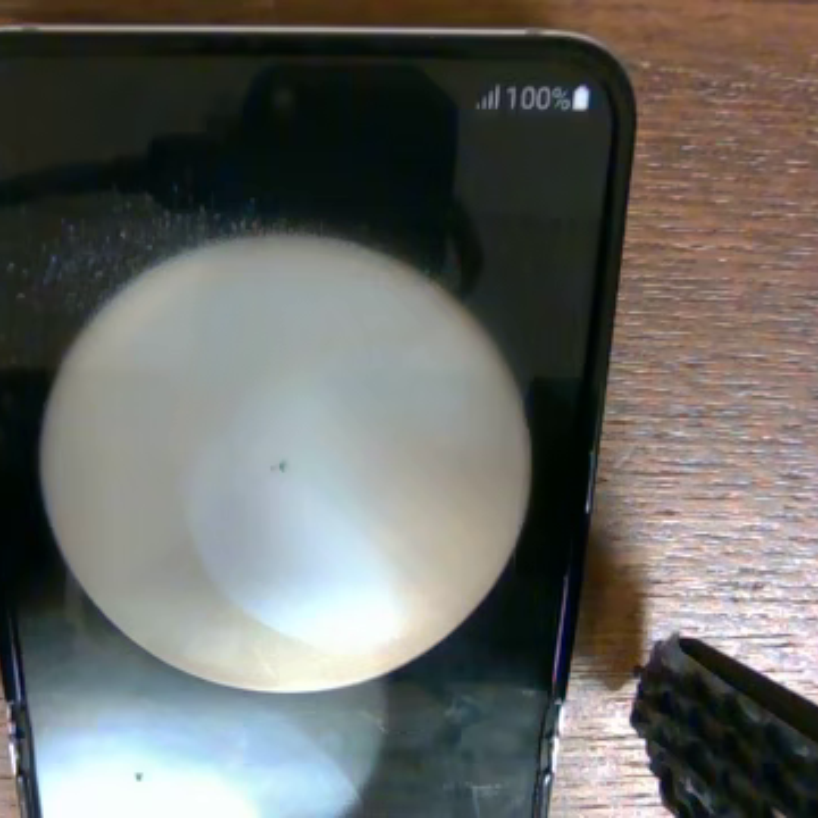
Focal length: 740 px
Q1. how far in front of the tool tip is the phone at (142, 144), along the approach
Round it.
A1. 1 cm ahead.

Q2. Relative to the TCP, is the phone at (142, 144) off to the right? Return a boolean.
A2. false

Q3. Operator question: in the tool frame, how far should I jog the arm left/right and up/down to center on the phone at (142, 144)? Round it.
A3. The gripper should go 2 cm left and 6 cm up.

